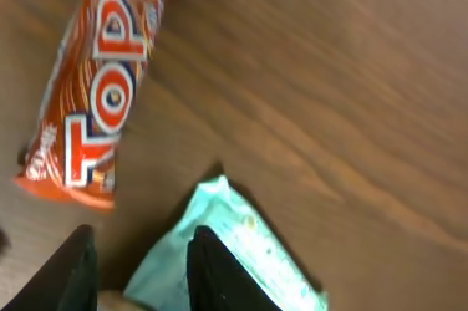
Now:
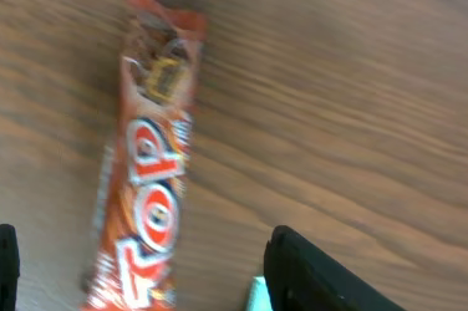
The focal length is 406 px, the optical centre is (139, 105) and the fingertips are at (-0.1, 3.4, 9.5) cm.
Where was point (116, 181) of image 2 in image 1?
[76, 53]
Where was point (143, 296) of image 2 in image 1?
[83, 175]
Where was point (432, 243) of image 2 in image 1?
[361, 182]
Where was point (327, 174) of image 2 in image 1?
[286, 100]
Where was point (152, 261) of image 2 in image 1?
[97, 142]
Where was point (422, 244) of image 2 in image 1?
[353, 182]
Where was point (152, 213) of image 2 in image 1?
[108, 93]
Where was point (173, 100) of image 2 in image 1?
out of view
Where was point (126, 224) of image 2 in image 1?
[79, 99]
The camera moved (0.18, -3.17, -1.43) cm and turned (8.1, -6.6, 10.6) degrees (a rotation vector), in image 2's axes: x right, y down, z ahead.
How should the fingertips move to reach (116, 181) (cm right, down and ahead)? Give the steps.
In image 1: (76, 53)
Lens distortion: small
Without the rotation = (76, 53) rotated by (-8.1, 6.6, -10.6) degrees = (120, 119)
Parallax in y = 119 - 181 = -62 px
Pixels from centre = 119 - 105 = 14 px
Depth = (focal length * move down - pixels from centre * move ahead) / parallax = (406 * (-3.17) - 14 * (-1.43)) / (-62) = (-1287.02 - (-20.02)) / (-62) = -1267 / (-62) = 20.4 cm
Right of the camera = (x - centre x) * depth / focal length = (116 - 139) * 20.4 / 406 = -1.2 cm
Down from the camera = (y - centre y) * depth / focal length = (181 - 105) * 20.4 / 406 = 3.8 cm
Offset = (right, down, depth) - fingertips = (-1.2, 3.8, 20.4) - (-0.1, 3.4, 9.5) = (-1.1, 0.4, 10.9) cm
Between the fingers? no
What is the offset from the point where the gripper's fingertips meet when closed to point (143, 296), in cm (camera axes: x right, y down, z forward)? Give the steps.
In image 1: (83, 175)
Lens distortion: small
Without the rotation = (83, 175) rotated by (-8.1, 6.6, -10.6) degrees = (148, 240)
Parallax in y = 240 - 296 = -56 px
Pixels from centre = 240 - 105 = 135 px
Depth = (focal length * move down - pixels from centre * move ahead) / parallax = (406 * (-3.17) - 135 * (-1.43)) / (-56) = (-1287.02 - (-193.05)) / (-56) = -1093.97 / (-56) = 19.5 cm
Right of the camera = (x - centre x) * depth / focal length = (143 - 139) * 19.5 / 406 = 0.2 cm
Down from the camera = (y - centre y) * depth / focal length = (296 - 105) * 19.5 / 406 = 9.2 cm
Offset = (right, down, depth) - fingertips = (0.2, 9.2, 19.5) - (-0.1, 3.4, 9.5) = (0.3, 5.8, 10.0) cm
Between the fingers? no
